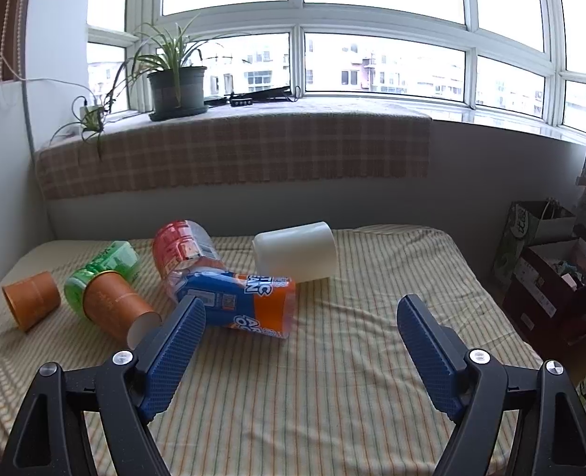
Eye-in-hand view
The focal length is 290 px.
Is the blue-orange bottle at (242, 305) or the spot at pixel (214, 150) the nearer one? the blue-orange bottle at (242, 305)
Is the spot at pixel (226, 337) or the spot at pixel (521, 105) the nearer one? the spot at pixel (226, 337)
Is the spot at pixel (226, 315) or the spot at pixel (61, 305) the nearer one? the spot at pixel (226, 315)
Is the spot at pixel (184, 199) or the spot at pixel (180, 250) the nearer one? the spot at pixel (180, 250)
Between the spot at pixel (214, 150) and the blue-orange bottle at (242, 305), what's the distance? approx. 35.0 centimeters
